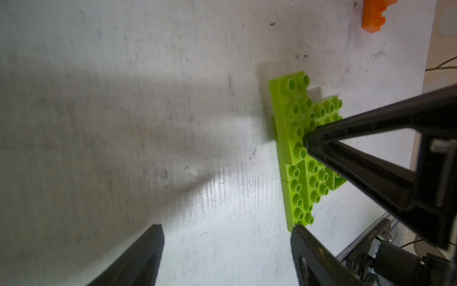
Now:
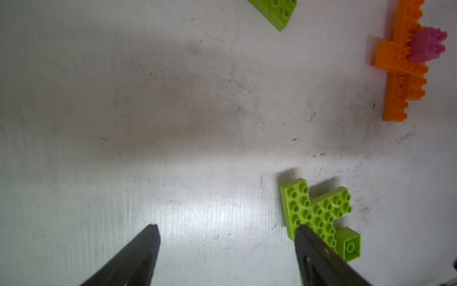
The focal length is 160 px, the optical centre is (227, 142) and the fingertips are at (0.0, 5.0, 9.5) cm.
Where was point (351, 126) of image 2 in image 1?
[334, 25]
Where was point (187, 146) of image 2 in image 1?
out of view
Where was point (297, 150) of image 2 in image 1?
[277, 42]
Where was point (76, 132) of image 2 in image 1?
out of view
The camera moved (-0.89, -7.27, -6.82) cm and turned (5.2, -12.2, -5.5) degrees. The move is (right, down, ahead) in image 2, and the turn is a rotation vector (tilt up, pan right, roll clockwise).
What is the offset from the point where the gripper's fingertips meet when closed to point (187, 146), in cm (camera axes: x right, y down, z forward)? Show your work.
Match in image 1: out of view, so can't triangulate
Depth ≈ 16.0 cm
Right of the camera = (x - centre x) * depth / focal length = (187 - 227) * 16.0 / 160 = -4.0 cm
Down from the camera = (y - centre y) * depth / focal length = (146 - 142) * 16.0 / 160 = 0.4 cm
Offset = (right, down, depth) - fingertips = (-4.0, 0.4, 16.0) - (0.0, 5.0, 9.5) = (-4.0, -4.6, 6.5) cm
Is that point where the fingertips would close? no
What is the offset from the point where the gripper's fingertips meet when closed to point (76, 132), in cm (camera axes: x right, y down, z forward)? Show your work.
Match in image 1: out of view, so can't triangulate
Depth ≈ 13.1 cm
Right of the camera = (x - centre x) * depth / focal length = (76 - 227) * 13.1 / 160 = -12.4 cm
Down from the camera = (y - centre y) * depth / focal length = (132 - 142) * 13.1 / 160 = -0.8 cm
Offset = (right, down, depth) - fingertips = (-12.4, -0.8, 13.1) - (0.0, 5.0, 9.5) = (-12.4, -5.8, 3.6) cm
Is that point where the fingertips would close? no
